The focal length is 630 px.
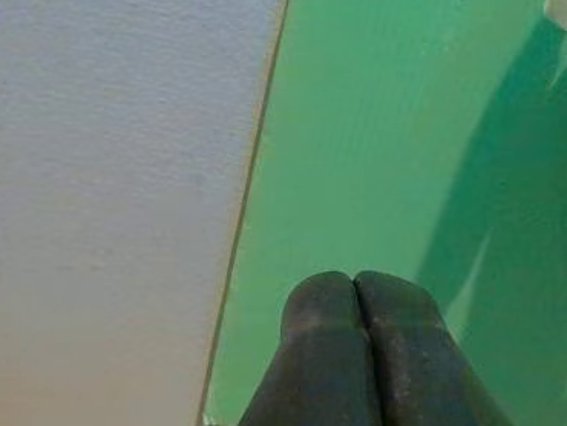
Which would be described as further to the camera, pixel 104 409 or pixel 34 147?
pixel 104 409

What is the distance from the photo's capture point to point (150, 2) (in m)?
0.21

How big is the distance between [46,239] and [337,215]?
0.12m

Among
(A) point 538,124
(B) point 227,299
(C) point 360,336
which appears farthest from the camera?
(B) point 227,299

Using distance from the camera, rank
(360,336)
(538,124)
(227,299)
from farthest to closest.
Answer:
(227,299), (538,124), (360,336)

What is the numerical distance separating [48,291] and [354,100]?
0.16m

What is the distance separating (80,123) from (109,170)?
0.069 feet

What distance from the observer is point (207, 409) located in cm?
30.6

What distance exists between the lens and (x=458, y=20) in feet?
0.65

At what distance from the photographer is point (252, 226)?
9.66 inches

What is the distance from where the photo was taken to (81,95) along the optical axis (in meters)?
0.23

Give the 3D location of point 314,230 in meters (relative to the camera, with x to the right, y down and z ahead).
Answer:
(0.012, 0.007, 0.243)

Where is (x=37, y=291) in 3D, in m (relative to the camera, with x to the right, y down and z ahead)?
(-0.109, 0.035, 0.279)

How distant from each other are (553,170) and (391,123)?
2.45 inches

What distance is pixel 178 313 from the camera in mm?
279

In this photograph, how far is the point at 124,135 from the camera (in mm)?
238

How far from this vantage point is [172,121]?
0.762ft

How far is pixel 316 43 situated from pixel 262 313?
0.12 m

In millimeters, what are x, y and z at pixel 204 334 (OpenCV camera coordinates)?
(-36, 55, 283)

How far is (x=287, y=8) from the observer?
0.664ft

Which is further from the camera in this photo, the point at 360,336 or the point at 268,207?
the point at 268,207

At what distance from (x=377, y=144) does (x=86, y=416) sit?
0.676ft
